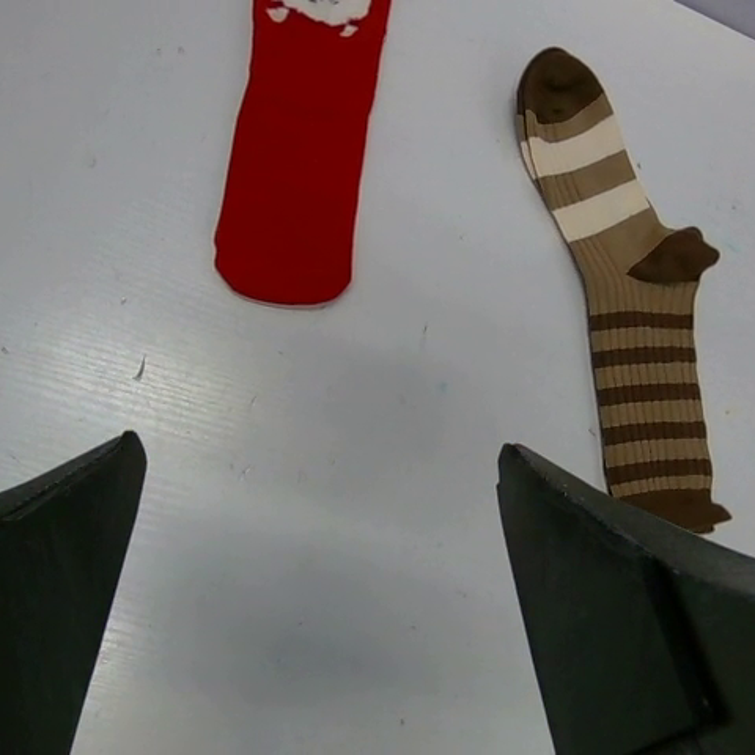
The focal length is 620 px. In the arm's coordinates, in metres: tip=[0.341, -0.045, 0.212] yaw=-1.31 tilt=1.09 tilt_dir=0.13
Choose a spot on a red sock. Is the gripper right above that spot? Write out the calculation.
Red sock: pixel (302, 165)
Spot straight below the gripper: (244, 480)
Gap right in the image ≈ 0.026 m
Gap up in the image ≈ 0.186 m
Image right, in the arm's axes = (cos(yaw), sin(yaw)) = (cos(-1.31), sin(-1.31)) = (0.258, -0.966)
Image up, in the arm's axes = (-sin(yaw), cos(yaw)) = (0.966, 0.258)
Move = gap right * image right + gap up * image up = 0.026 * (0.258, -0.966) + 0.186 * (0.966, 0.258) = (0.186, 0.023) m
Target = tip + move = (0.341, -0.045) + (0.186, 0.023) = (0.527, -0.022) m
Length of the move = sqrt(0.186^2 + 0.023^2) = 0.187 m
Lined up (within 0.02 m)? 0.187 >= 0.02, so no
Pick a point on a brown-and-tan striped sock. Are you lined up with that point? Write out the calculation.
Brown-and-tan striped sock: pixel (625, 283)
Spot straight below the gripper: (244, 480)
Gap right in the image ≈ 0.240 m
Gap up in the image ≈ 0.132 m
Image right, in the arm's axes = (cos(yaw), sin(yaw)) = (cos(-1.31), sin(-1.31)) = (0.258, -0.966)
Image up, in the arm's axes = (-sin(yaw), cos(yaw)) = (0.966, 0.258)
Move = gap right * image right + gap up * image up = 0.240 * (0.258, -0.966) + 0.132 * (0.966, 0.258) = (0.189, -0.198) m
Target = tip + move = (0.341, -0.045) + (0.189, -0.198) = (0.530, -0.243) m
Length of the move = sqrt(0.189^2 + (-0.198)^2) = 0.274 m
Lined up (within 0.02 m)? 0.274 >= 0.02, so no
